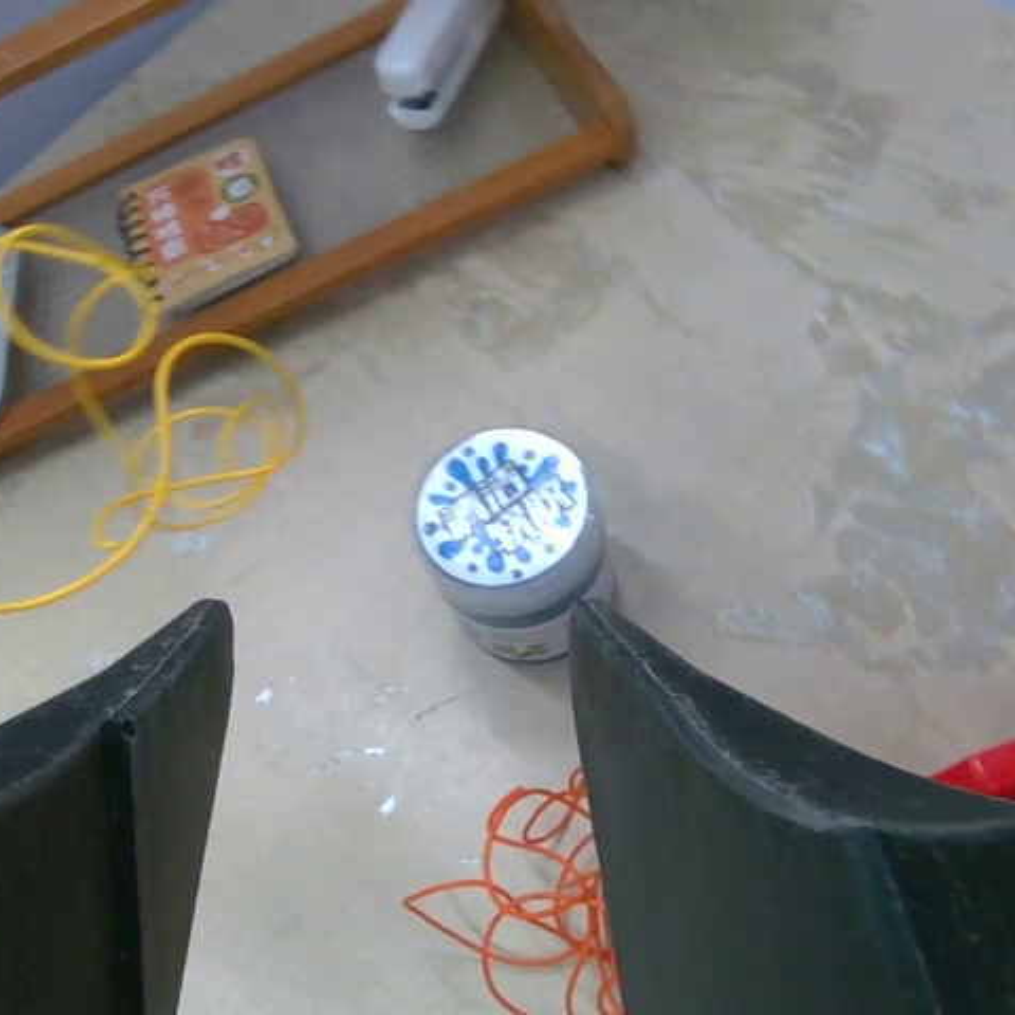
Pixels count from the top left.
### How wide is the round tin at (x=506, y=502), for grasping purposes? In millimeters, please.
59 millimeters

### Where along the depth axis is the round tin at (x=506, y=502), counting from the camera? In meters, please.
0.311 meters

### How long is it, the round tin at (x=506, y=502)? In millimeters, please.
87 millimeters

